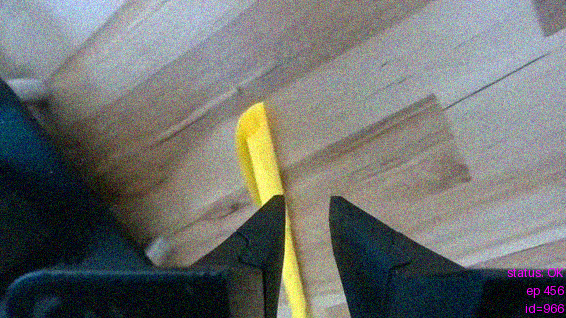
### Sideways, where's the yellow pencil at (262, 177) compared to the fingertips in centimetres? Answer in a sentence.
The lateral offset of the yellow pencil at (262, 177) from the gripper fingertips is 2.0 cm left.

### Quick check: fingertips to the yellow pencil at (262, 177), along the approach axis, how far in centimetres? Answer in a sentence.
Ignoring sideways offset, the yellow pencil at (262, 177) is ahead of the fingertips along the gripper's axis by 2.7 cm.

